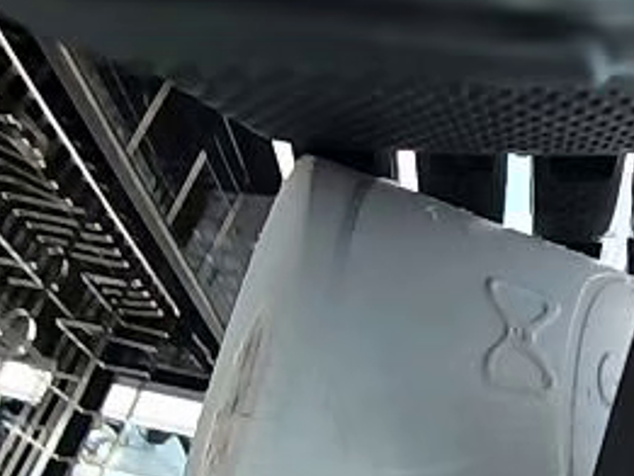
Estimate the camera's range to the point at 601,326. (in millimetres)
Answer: 94
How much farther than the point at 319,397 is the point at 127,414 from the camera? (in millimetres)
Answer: 740
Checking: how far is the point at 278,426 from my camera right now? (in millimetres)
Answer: 88
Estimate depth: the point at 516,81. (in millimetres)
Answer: 57
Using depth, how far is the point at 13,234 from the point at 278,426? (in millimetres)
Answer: 657
